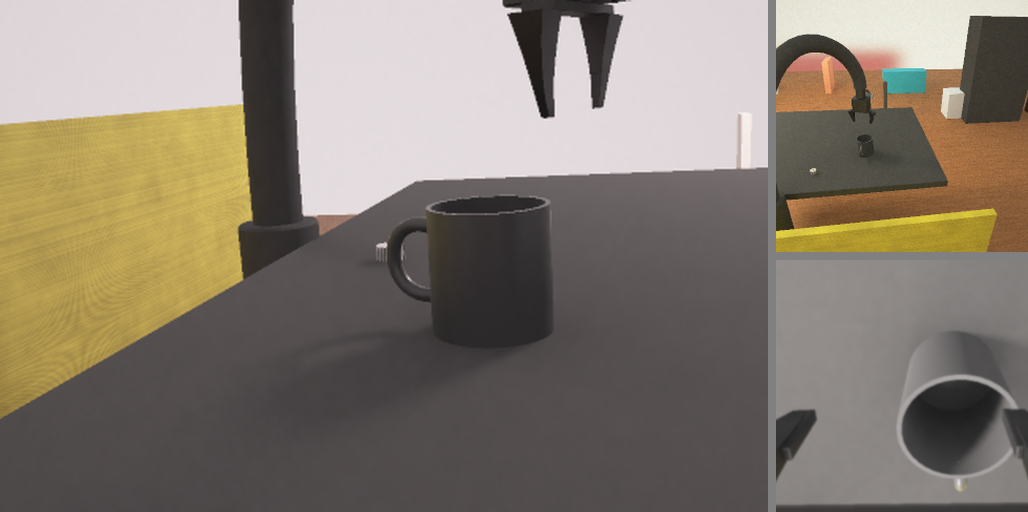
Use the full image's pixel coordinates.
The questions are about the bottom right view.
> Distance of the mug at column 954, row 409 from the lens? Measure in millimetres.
268 mm
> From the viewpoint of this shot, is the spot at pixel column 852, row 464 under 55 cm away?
Yep
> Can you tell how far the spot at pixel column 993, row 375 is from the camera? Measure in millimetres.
176 mm
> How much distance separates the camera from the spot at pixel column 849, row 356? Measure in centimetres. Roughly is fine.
26 cm
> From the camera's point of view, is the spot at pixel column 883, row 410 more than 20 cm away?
Yep
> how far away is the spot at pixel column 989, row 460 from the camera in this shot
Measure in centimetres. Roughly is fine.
20 cm
